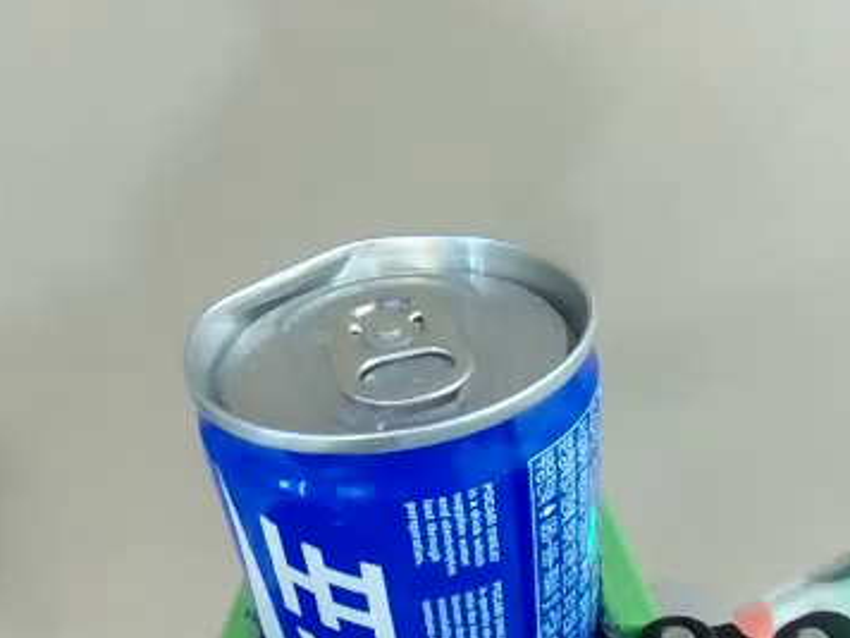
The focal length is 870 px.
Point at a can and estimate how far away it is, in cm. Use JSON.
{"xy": [399, 395], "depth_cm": 9.4}
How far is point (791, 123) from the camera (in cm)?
26.5
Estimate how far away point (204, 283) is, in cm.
25.1
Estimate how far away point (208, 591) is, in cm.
29.7
